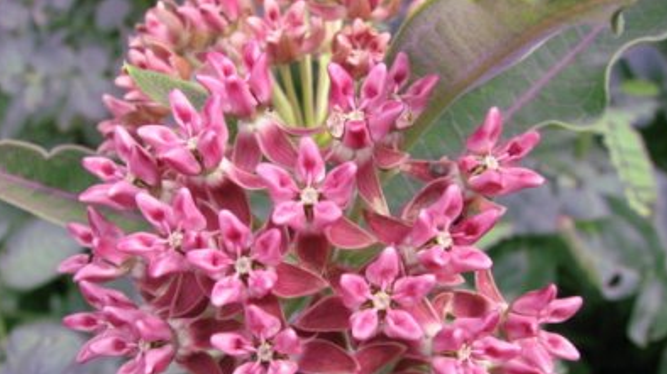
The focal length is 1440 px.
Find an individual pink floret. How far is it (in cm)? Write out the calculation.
Position in the image: (308, 190)
Opposite edges: (270, 193), (354, 183)
Apparent size = sqrt((354 - 270)^2 + (193 - 183)^2) = 85 px
Real size ≈ 1.1 cm
Depth = focal length * real size / apparent size = 1440 * 1.1 / 85 = 18.6 cm
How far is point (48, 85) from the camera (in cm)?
28.3
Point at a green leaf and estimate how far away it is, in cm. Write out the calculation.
Position in the image: (630, 161)
Opposite edges: (611, 110), (649, 215)
Apparent size = sqrt((649 - 611)^2 + (215 - 110)^2) = 112 px
Real size ≈ 2.1 cm
Depth = focal length * real size / apparent size = 1440 * 2.1 / 112 = 27.0 cm
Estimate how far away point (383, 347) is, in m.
0.197
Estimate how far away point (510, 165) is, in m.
0.204
